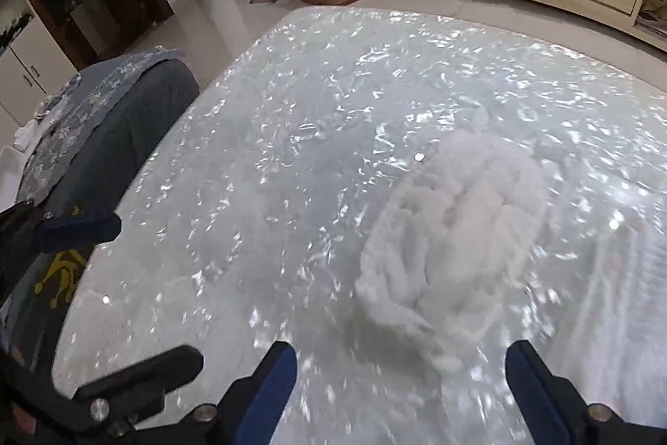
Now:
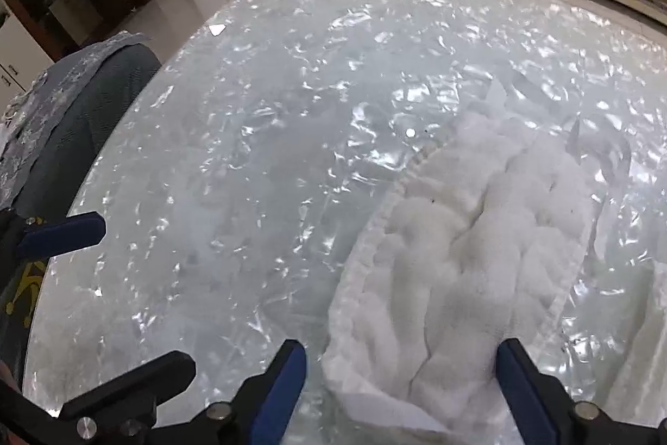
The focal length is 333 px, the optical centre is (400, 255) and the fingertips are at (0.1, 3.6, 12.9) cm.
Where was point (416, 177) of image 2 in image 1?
[421, 173]
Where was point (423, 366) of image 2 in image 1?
[423, 290]
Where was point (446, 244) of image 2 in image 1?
[439, 214]
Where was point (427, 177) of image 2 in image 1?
[428, 173]
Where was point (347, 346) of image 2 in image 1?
[372, 277]
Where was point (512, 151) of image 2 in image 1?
[488, 155]
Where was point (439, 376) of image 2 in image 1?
[434, 297]
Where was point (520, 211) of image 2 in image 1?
[492, 194]
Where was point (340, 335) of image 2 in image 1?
[367, 270]
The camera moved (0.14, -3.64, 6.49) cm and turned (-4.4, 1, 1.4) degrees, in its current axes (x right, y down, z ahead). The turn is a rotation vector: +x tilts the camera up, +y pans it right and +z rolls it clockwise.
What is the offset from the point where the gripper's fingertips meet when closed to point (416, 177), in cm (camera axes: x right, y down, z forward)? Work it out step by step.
In image 1: (421, 173)
Lens distortion: small
Corrected for the turn = (421, 173) rotated by (4.4, -1, -1.4) degrees = (413, 145)
Disparity in y = 145 − 177 = -32 px
Pixels from centre = 145 − 255 = -110 px
Depth = (focal length × move down − pixels from centre × move ahead) / disparity = (333 × (-3.64) − (-110) × 6.49) / (-32) = (-1212.12 − (-713.9)) / (-32) = -498.22 / (-32) = 15.6 cm
Right of the camera = (x − centre x) × depth / focal length = (416 − 400) × 15.6 / 333 = 0.7 cm
Down from the camera = (y − centre y) × depth / focal length = (177 − 255) × 15.6 / 333 = -3.7 cm
Offset = (right, down, depth) − fingertips = (0.7, -3.7, 15.6) − (0.1, 3.6, 12.9) = (0.6, -7.3, 2.7) cm
Is that point where the fingertips would close? no
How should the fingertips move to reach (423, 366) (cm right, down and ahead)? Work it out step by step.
In image 1: (423, 290)
Lens distortion: small
Corrected for the turn = (423, 290) rotated by (4.4, -1, -1.4) degrees = (418, 264)
Disparity in y = 264 − 366 = -102 px
Pixels from centre = 264 − 255 = 9 px
Depth = (focal length × move down − pixels from centre × move ahead) / disparity = (333 × (-3.64) − 9 × 6.49) / (-102) = (-1212.12 − 58.41) / (-102) = -1270.53 / (-102) = 12.5 cm
Right of the camera = (x − centre x) × depth / focal length = (423 − 400) × 12.5 / 333 = 0.9 cm
Down from the camera = (y − centre y) × depth / focal length = (366 − 255) × 12.5 / 333 = 4.2 cm
Offset = (right, down, depth) − fingertips = (0.9, 4.2, 12.5) − (0.1, 3.6, 12.9) = (0.8, 0.6, -0.4) cm
Is that point where the fingertips would close? yes
